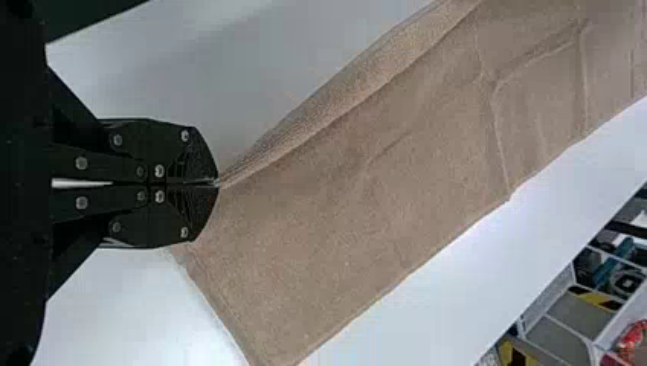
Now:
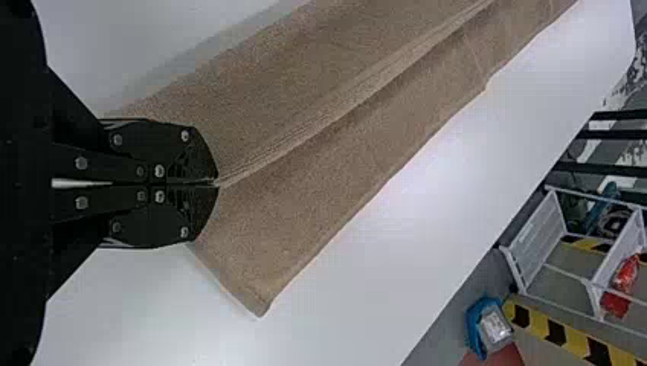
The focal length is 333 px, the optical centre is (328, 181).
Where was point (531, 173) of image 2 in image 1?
[543, 274]
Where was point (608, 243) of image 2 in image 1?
[617, 301]
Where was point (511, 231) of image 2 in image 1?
hidden
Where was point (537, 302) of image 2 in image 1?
[536, 350]
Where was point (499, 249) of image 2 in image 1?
hidden
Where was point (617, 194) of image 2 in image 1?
[633, 250]
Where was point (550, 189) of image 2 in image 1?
hidden
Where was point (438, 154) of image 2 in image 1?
[456, 263]
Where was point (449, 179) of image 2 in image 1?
[463, 284]
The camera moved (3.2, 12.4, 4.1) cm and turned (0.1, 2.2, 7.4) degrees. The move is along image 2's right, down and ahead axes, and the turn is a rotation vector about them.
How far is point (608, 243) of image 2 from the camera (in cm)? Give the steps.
In image 1: (617, 301)
Lens distortion: small
Without the rotation = (617, 301) rotated by (-0.1, -2.2, -7.4) degrees = (608, 262)
Parallax in y = 262 - 243 = 19 px
Pixels from centre = 262 - 181 = 81 px
Depth = (focal length * move down - pixels from centre * move ahead) / parallax = (333 * 12.4 - 81 * 4.1) / 19 = (4129.2 - 332.1) / 19 = 3797.1 / 19 = 199.8 cm
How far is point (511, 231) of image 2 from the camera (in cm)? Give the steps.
In image 1: hidden, so can't triangulate
Estimated depth ~ 197.9 cm
